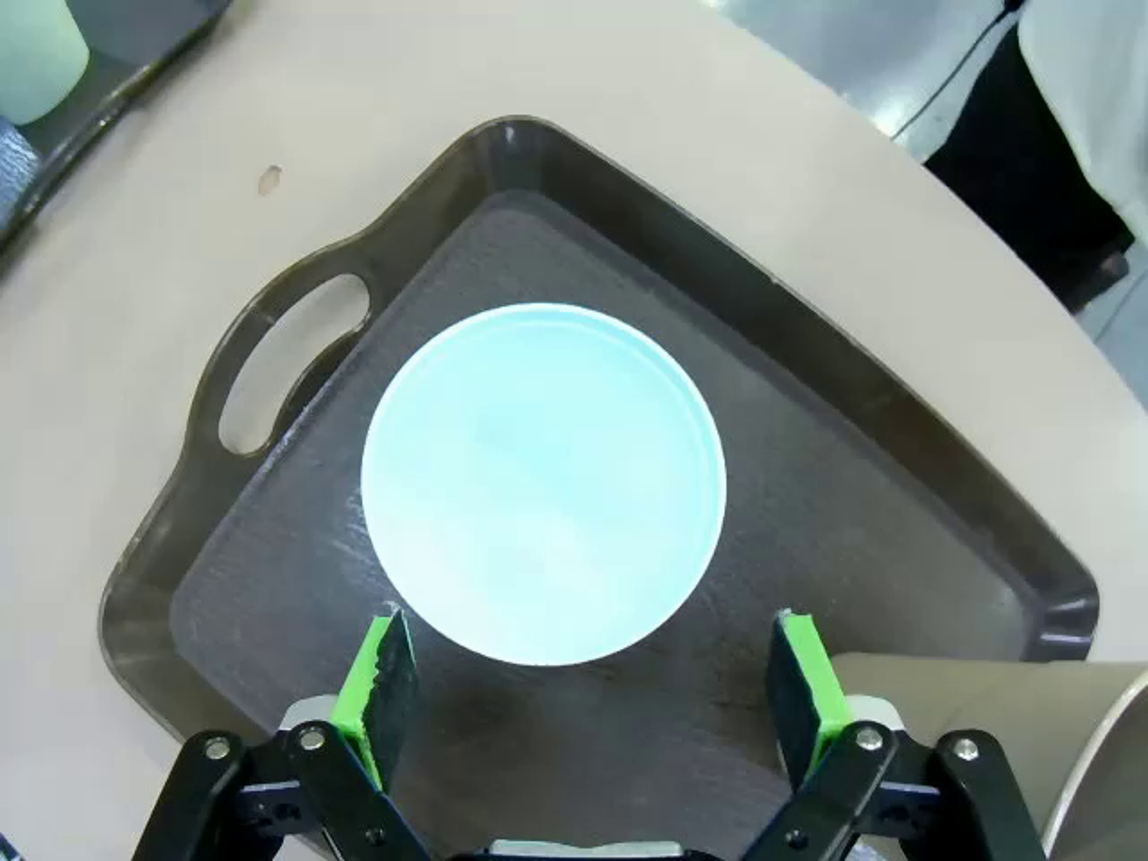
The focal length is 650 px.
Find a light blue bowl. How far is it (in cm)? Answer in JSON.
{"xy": [544, 465], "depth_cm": 19.9}
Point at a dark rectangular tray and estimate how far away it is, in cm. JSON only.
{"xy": [867, 521], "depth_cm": 26.4}
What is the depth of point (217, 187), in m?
0.252
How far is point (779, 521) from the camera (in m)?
0.257
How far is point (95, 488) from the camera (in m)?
0.225
